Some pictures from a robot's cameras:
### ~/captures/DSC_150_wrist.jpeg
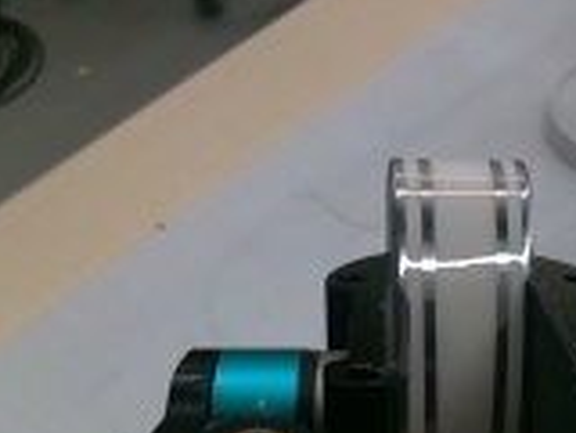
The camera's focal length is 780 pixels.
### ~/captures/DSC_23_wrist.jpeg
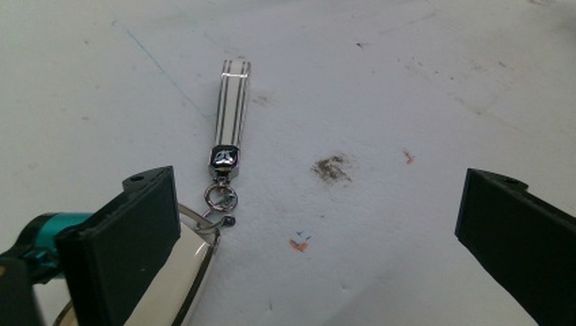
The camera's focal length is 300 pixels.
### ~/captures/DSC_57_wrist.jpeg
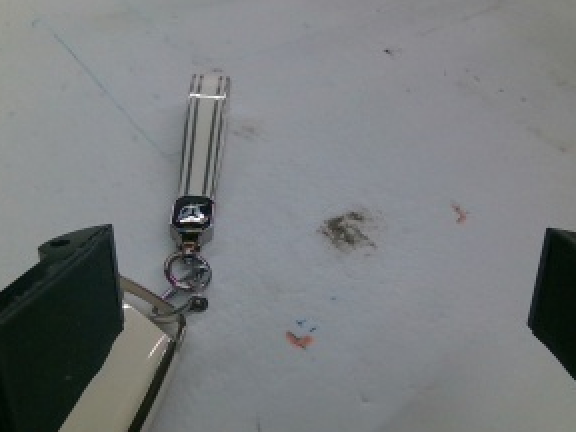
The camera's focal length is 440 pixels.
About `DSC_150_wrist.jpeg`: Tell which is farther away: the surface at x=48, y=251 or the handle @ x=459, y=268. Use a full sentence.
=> Of the surface at x=48, y=251 and the handle @ x=459, y=268, the more remote from the camera is the surface at x=48, y=251.
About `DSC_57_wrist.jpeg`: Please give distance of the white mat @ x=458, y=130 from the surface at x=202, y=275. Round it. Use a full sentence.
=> The 3D distance between the white mat @ x=458, y=130 and the surface at x=202, y=275 comes to 0.16 metres.
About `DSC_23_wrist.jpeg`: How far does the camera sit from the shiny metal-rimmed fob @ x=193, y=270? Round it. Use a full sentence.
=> The range from the camera to the shiny metal-rimmed fob @ x=193, y=270 is 0.12 metres.
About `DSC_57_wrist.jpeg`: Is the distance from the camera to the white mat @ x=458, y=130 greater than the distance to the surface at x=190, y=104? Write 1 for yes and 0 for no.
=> 1
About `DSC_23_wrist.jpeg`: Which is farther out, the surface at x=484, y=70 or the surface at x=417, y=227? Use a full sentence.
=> Out of the surface at x=484, y=70 and the surface at x=417, y=227, the one further from the camera is the surface at x=484, y=70.
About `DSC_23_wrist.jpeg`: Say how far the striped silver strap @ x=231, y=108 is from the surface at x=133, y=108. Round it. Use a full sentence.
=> The real-world distance between the striped silver strap @ x=231, y=108 and the surface at x=133, y=108 is approximately 0.07 metres.
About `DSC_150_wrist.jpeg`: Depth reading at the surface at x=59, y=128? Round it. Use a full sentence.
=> Relative to the camera, the surface at x=59, y=128 sits at a depth of 1.31 metres.
